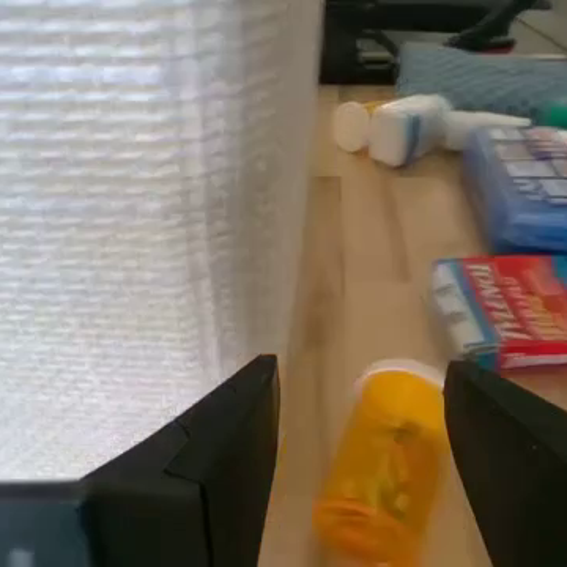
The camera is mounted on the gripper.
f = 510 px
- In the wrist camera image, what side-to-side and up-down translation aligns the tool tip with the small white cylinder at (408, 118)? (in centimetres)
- 7.9 cm to the right, 4.1 cm up.
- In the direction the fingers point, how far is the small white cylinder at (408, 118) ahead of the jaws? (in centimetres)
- Approximately 43.1 cm.
